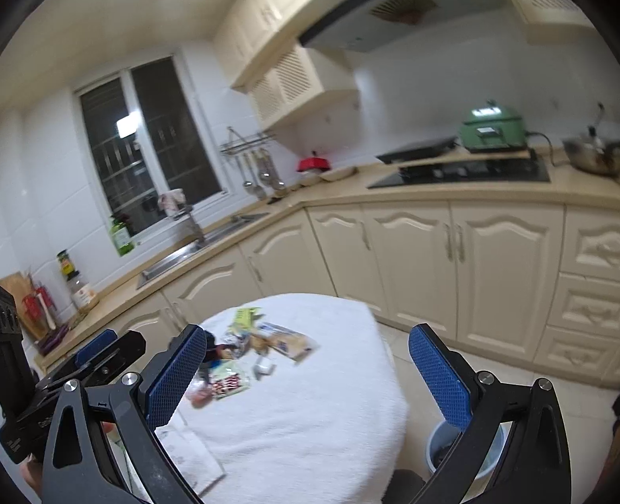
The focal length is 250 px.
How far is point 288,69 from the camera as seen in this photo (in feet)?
3.604

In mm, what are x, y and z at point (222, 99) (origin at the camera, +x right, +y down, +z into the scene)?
(-602, -1068, 1400)

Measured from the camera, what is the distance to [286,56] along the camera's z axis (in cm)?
104.5

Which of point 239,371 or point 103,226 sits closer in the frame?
point 239,371

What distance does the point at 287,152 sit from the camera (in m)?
1.706

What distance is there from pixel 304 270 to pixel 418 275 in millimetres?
600

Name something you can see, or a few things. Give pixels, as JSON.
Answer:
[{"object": "blue trash bin", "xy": [436, 444]}]

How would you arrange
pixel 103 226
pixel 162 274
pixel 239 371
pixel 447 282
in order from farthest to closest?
pixel 103 226
pixel 162 274
pixel 447 282
pixel 239 371

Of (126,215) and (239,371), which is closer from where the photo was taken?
(239,371)

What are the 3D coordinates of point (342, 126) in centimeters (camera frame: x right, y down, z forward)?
(20.7, -79.6, 141.1)

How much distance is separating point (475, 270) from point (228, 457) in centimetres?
82.8

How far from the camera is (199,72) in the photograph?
4.150 ft

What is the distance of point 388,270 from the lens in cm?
101.6

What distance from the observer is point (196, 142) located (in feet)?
4.655

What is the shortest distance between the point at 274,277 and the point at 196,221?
1.975 feet

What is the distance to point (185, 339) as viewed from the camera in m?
0.086

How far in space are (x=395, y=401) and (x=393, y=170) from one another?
116.9 centimetres

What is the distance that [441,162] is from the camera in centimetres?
71.8
